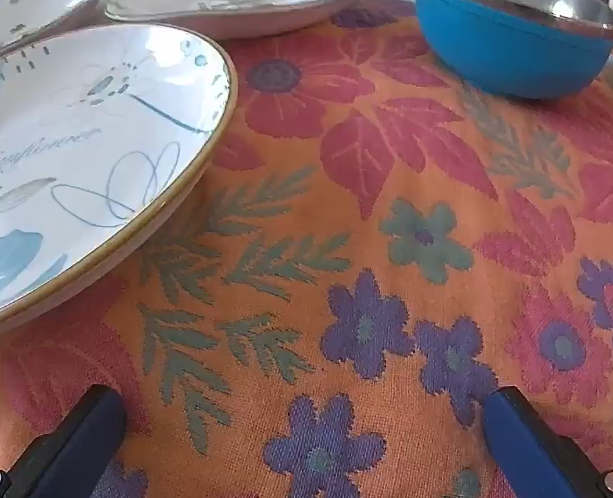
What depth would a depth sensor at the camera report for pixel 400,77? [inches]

8.1 inches

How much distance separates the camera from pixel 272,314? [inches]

4.8 inches

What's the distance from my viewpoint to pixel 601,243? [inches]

5.3 inches

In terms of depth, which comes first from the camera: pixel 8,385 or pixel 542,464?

pixel 542,464

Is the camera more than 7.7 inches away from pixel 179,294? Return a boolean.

false

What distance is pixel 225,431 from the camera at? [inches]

3.9 inches

